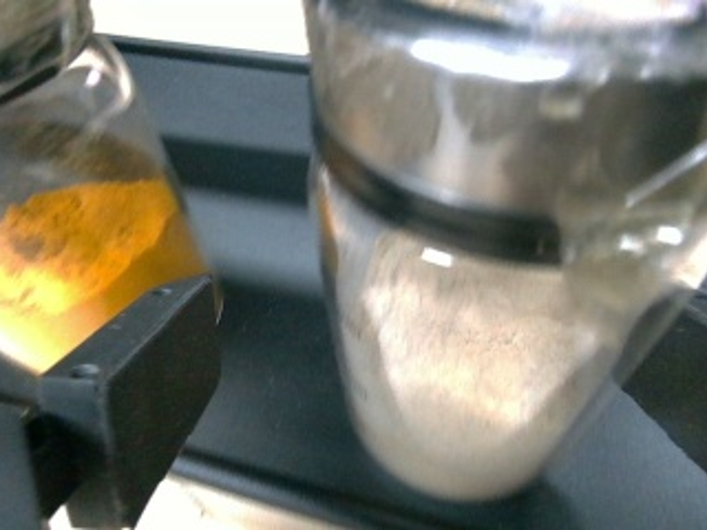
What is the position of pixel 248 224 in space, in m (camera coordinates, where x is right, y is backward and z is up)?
(-0.038, -0.178, 0.015)

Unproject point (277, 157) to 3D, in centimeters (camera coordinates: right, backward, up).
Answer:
(-3.2, -20.2, 4.5)

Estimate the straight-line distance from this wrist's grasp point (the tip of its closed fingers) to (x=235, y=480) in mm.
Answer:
66

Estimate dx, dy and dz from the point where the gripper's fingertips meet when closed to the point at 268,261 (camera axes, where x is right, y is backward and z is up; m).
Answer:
(-0.043, -0.054, 0.008)

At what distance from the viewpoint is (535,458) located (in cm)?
9.7

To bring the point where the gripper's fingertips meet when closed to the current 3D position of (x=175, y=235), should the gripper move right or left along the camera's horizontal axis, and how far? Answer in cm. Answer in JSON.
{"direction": "left", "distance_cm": 5.8}

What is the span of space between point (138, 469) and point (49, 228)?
0.055 metres

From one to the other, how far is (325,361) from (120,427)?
78 mm

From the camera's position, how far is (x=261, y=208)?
18.3 cm

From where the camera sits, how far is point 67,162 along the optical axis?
0.091 meters

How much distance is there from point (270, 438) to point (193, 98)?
17.9 cm

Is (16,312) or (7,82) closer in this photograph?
(7,82)

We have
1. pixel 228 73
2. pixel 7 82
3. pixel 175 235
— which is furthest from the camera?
pixel 228 73

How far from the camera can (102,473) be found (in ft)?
0.206

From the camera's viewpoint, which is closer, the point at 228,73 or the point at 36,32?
the point at 36,32

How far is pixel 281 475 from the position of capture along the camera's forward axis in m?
0.120

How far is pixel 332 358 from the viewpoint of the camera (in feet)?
0.446

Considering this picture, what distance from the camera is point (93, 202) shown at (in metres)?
0.099

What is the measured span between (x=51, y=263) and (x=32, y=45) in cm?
4.4

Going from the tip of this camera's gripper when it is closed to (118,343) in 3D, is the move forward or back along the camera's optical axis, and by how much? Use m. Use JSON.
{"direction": "back", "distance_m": 0.042}

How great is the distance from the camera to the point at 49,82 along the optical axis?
0.268 ft

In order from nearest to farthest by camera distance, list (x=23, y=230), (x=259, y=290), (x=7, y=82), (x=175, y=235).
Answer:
(x=7, y=82)
(x=23, y=230)
(x=175, y=235)
(x=259, y=290)

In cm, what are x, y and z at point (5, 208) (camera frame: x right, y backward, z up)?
(-6.4, -9.1, 1.0)

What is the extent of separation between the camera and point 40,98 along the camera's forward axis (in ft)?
0.269

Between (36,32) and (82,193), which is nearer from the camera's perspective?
(36,32)
